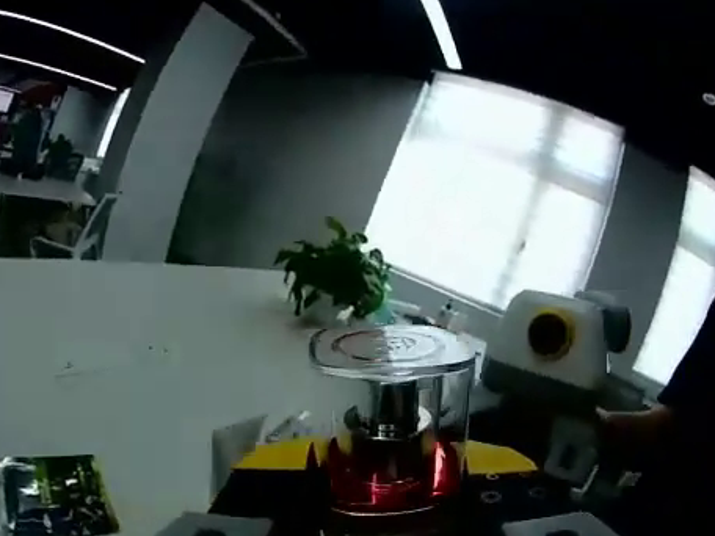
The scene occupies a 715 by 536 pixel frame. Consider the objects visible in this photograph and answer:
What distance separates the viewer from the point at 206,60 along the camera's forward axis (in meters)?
2.44

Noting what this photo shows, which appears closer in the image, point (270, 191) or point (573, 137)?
point (573, 137)

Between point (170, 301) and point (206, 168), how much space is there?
341.1cm

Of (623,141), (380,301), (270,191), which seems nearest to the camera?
(380,301)

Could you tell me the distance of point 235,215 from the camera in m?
3.42

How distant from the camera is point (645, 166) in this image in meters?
1.85

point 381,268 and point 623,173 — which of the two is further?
point 623,173

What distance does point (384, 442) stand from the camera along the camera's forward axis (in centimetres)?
7.4

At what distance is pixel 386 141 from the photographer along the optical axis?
280.7 cm

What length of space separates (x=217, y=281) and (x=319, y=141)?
2283mm

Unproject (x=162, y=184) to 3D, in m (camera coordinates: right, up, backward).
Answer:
(-1.824, 0.800, -2.651)

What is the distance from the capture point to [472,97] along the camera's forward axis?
99.79 inches

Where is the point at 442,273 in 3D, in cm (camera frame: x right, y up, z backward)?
(67.5, -4.0, -258.1)

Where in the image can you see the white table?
(68, 370)

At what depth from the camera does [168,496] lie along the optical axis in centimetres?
28.6

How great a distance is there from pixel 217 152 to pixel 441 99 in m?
2.63

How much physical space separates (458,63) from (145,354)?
2747 millimetres

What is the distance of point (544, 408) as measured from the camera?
0.15 m
